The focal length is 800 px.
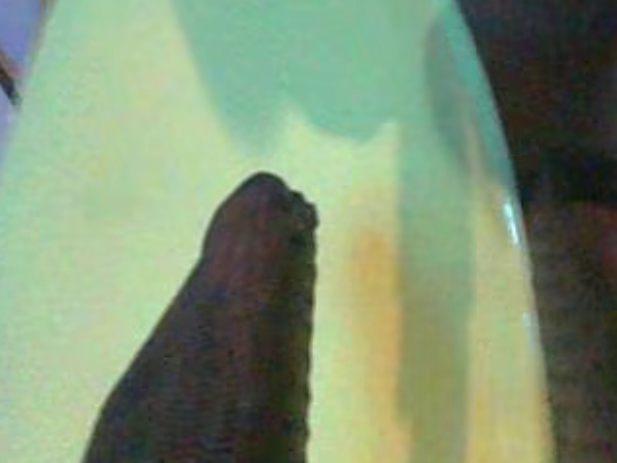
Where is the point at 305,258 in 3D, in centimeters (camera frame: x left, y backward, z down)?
(0.0, -8.8, 0.3)

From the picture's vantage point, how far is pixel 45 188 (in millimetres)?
232

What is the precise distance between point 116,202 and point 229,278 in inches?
5.65

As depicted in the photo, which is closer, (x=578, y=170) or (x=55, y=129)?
(x=578, y=170)

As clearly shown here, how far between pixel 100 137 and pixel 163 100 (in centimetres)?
2.8

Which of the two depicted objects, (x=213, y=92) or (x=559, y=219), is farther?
(x=213, y=92)

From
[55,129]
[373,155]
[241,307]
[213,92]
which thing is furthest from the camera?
[55,129]

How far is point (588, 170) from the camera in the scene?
0.280 ft

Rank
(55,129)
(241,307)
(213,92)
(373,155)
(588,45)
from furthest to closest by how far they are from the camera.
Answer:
(588,45) → (55,129) → (213,92) → (373,155) → (241,307)

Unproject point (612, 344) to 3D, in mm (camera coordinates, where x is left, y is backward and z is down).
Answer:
(-27, -69, 10)

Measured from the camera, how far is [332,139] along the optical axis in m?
0.148

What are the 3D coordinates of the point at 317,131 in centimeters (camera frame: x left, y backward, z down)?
(-0.2, -15.3, -1.9)

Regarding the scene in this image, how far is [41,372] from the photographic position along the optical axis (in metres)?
0.233

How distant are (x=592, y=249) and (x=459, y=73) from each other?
0.138ft

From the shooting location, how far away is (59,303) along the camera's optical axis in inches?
8.96

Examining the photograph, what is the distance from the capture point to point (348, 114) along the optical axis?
0.469 ft

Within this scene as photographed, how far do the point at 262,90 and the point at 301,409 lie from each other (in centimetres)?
10.5

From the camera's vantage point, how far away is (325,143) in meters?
0.150

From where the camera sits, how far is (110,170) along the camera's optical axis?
0.708 ft

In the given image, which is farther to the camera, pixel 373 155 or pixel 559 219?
pixel 373 155

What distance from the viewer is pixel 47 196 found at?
23.1 centimetres

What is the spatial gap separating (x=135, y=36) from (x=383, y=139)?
0.324 ft
